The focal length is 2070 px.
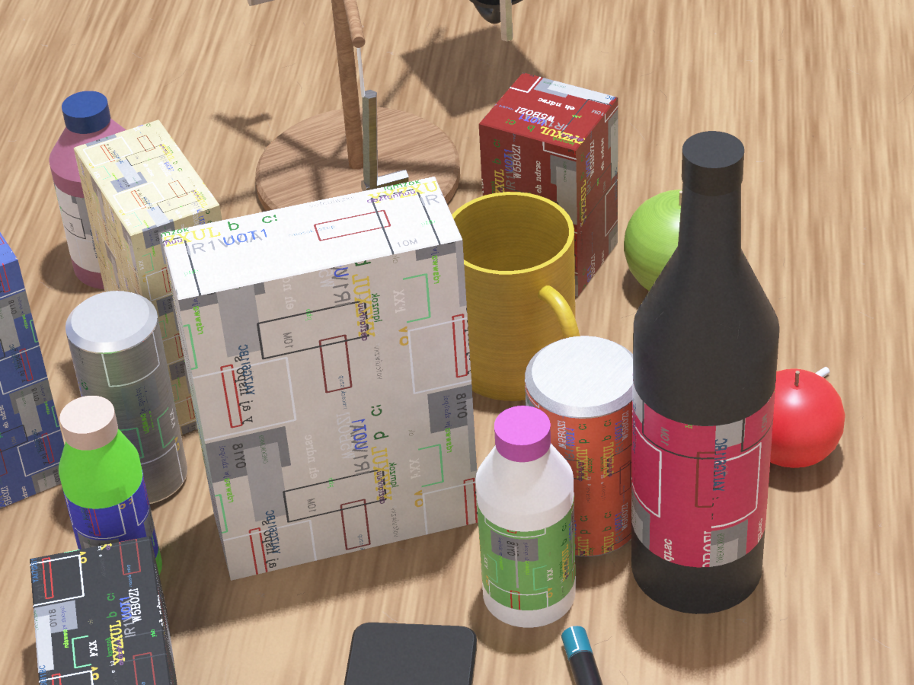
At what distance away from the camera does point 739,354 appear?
3.445ft

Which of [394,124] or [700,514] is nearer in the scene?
[700,514]

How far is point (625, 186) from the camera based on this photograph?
1.471 meters

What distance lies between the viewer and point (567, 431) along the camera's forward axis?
1.140 metres

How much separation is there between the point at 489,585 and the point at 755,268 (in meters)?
0.349

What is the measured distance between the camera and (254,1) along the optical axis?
1465 mm

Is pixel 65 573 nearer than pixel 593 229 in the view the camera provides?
Yes

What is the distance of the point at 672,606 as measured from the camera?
1.178m

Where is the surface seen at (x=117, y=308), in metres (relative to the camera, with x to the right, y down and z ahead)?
(-0.196, -0.020, 1.194)

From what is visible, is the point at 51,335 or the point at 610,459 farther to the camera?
the point at 51,335

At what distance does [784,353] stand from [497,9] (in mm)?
354

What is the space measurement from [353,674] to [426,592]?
0.077 meters

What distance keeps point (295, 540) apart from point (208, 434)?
0.106 m

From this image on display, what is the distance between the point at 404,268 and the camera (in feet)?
3.583

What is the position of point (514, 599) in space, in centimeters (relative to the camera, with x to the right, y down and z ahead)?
(3.2, 14.4, 116.0)

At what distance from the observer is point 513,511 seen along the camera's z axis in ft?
3.650

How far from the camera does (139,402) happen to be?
120.2 centimetres

